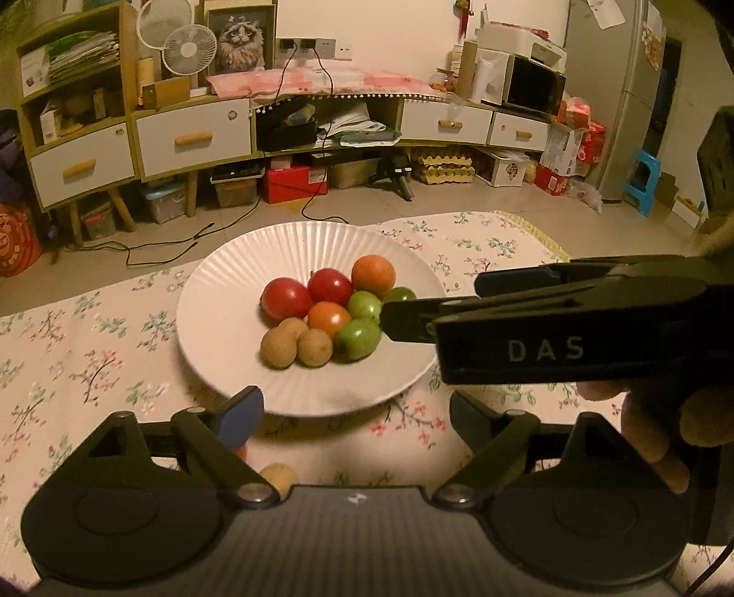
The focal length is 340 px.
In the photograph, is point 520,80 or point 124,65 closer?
point 124,65

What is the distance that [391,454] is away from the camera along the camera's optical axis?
20.6 centimetres

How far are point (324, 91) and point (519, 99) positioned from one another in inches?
35.58

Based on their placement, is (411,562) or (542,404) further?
(542,404)

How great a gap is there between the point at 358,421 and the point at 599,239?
1.602 metres

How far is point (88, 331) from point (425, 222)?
404 millimetres

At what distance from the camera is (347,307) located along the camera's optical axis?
10.48 inches

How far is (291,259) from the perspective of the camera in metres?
0.310

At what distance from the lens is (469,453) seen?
20.8 cm

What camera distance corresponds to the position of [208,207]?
1090mm

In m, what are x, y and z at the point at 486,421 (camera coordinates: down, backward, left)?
(0.036, -0.105, -0.043)

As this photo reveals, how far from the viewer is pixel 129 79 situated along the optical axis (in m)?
0.657

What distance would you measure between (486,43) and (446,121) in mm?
526

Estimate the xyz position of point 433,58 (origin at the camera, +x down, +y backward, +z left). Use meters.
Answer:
(-1.156, -1.196, -0.346)

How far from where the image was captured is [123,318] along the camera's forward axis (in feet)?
0.870

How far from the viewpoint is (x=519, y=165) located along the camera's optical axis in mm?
1445

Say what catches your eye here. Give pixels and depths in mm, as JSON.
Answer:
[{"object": "white fluted plate", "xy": [229, 321], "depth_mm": 254}, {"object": "floral cloth", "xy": [91, 358], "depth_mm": 228}, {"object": "smaller orange fruit", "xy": [328, 318], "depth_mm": 250}]
